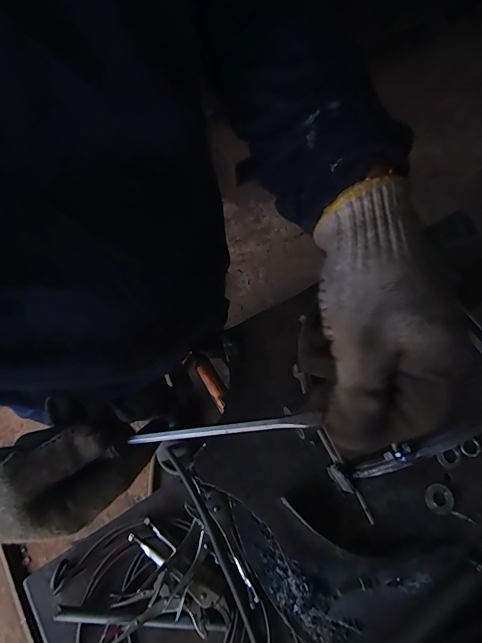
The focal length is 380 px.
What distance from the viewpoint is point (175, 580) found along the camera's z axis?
1.853 ft

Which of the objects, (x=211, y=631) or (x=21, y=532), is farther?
(x=211, y=631)

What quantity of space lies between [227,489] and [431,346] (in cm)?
23.9

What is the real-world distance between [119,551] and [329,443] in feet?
1.447

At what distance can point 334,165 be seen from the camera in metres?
0.208

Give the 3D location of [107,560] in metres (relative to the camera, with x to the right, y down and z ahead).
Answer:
(-0.208, 0.372, 0.589)

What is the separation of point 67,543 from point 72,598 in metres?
0.603

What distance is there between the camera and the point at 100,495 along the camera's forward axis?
26.4 cm

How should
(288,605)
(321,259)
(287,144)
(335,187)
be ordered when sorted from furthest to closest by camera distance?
(321,259) > (288,605) > (287,144) > (335,187)

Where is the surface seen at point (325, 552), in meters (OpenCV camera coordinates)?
(0.075, 0.205, 0.337)

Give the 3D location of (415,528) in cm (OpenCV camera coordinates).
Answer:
(15.9, 18.9, 34.6)

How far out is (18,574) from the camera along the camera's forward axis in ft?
3.275

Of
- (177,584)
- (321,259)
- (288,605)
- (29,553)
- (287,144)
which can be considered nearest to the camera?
(287,144)

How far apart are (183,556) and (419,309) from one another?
1.850 feet

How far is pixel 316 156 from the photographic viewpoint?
0.221m

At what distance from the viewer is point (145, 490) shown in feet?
3.644

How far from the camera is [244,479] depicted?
0.353 metres

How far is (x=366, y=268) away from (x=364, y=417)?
80 millimetres

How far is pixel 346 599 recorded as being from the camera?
32.5cm

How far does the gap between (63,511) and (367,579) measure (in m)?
0.259

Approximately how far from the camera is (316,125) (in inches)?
8.60

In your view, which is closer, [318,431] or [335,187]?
[335,187]
